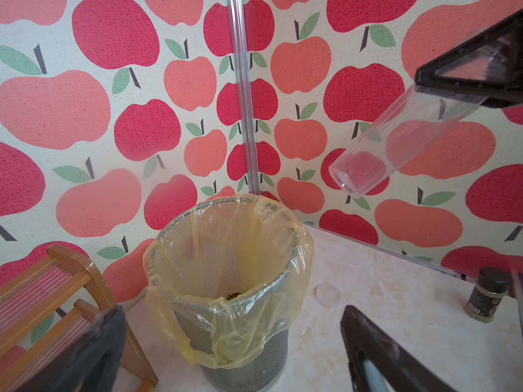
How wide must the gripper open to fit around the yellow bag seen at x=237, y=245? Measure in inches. Approx. 9.7in
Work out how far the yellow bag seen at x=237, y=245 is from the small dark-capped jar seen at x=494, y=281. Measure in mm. Approx. 476mm
